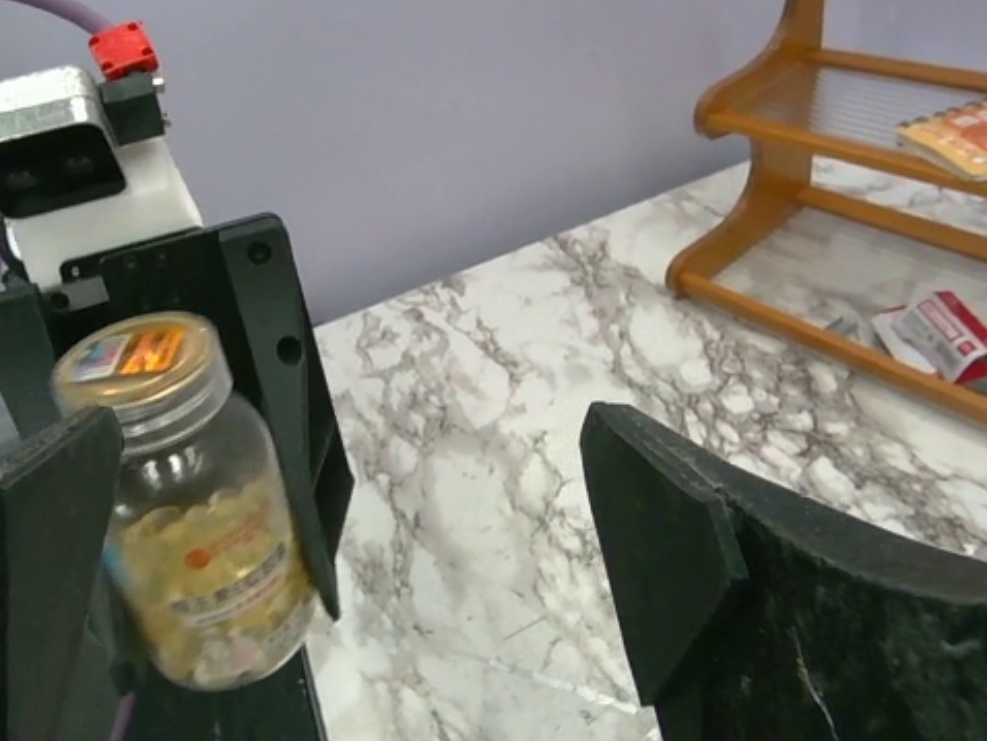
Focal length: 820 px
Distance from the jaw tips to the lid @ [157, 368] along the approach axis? 2.9cm more.
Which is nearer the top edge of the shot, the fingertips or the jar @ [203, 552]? The fingertips are closer to the top edge than the jar @ [203, 552].
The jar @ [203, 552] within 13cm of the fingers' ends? yes
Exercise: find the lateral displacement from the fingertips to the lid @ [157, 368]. Approximately 4.5cm to the left.
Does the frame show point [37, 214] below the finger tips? No.
